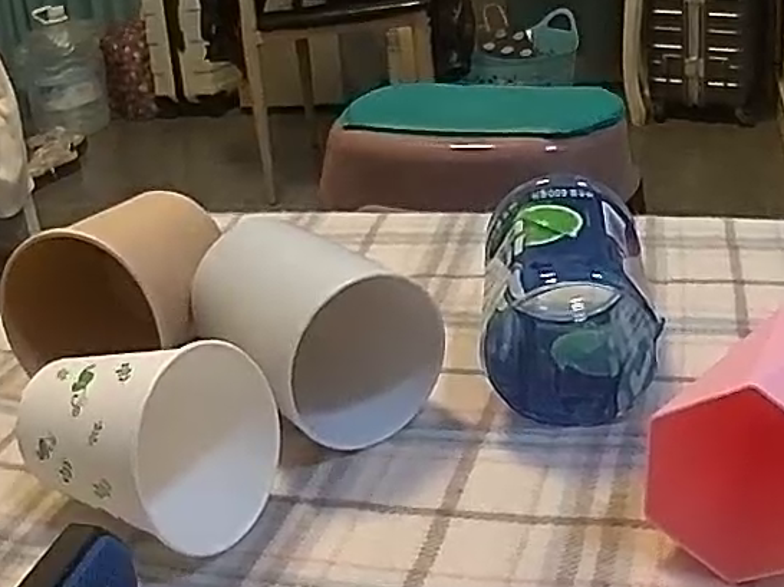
**Question:** Would a robot that believes the plain white cup at (345,336) is further right than the brown paper cup at (96,284) in this view be mistaken?
A) yes
B) no
**Answer:** B) no

**Question:** If a point cloud filter discards everything beyond a cutoff distance, which of the pink hexagonal cup at (751,459) or the brown paper cup at (96,284) could survive while the other is cut?
A) the pink hexagonal cup
B) the brown paper cup
**Answer:** A) the pink hexagonal cup

**Question:** Does reaching the pink hexagonal cup at (751,459) with the camera take a longer move than reaching the brown paper cup at (96,284)?
A) no
B) yes
**Answer:** A) no

**Question:** If the picture were rotated 90 degrees to the right, would the brown paper cup at (96,284) sit below or above the plain white cup at (345,336)?
A) above
B) below
**Answer:** A) above

**Question:** Drag the pink hexagonal cup at (751,459) horizontally toward the nearest side edge of the frame. Which of its sides is at the front, left or right?
A) left
B) right
**Answer:** B) right

